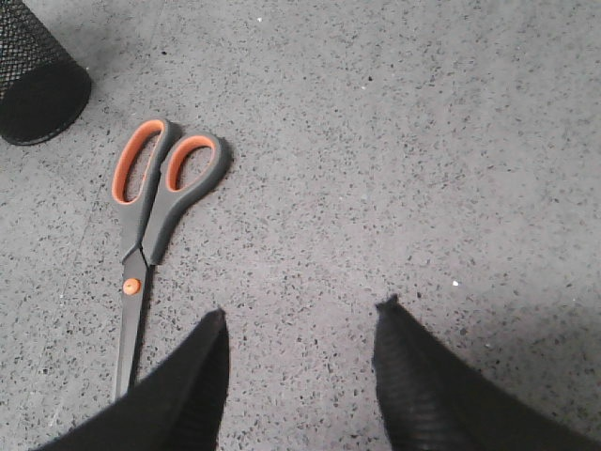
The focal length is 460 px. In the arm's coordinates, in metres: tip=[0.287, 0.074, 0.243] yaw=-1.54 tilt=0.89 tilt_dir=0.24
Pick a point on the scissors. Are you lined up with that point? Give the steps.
Scissors: pixel (148, 216)
Where the gripper would land if lowered vertically: (372, 402)
Error right in the picture: about -0.128 m
Error up in the picture: about 0.116 m
Picture right, in the arm's axes = (cos(yaw), sin(yaw)) = (cos(-1.54), sin(-1.54)) = (0.031, -1.000)
Picture up, in the arm's axes = (-sin(yaw), cos(yaw)) = (1.000, 0.031)
Move = error right * picture right + error up * picture up = -0.128 * (0.031, -1.000) + 0.116 * (1.000, 0.031) = (0.112, 0.132) m
Goal = tip + move = (0.287, 0.074) + (0.112, 0.132) = (0.399, 0.206) m
Distance to move = sqrt(0.112^2 + 0.132^2) = 0.173 m
Lined up (within 0.02 m)? 0.173 >= 0.02, so no
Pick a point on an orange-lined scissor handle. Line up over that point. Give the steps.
Orange-lined scissor handle: pixel (148, 129)
Where the gripper would land if lowered vertically: (372, 402)
Error right in the picture: about -0.135 m
Error up in the picture: about 0.184 m
Picture right, in the arm's axes = (cos(yaw), sin(yaw)) = (cos(-1.54), sin(-1.54)) = (0.031, -1.000)
Picture up, in the arm's axes = (-sin(yaw), cos(yaw)) = (1.000, 0.031)
Move = error right * picture right + error up * picture up = -0.135 * (0.031, -1.000) + 0.184 * (1.000, 0.031) = (0.180, 0.141) m
Goal = tip + move = (0.287, 0.074) + (0.180, 0.141) = (0.467, 0.215) m
Distance to move = sqrt(0.180^2 + 0.141^2) = 0.229 m
Lined up already (within 0.02 m)? 0.229 >= 0.02, so no
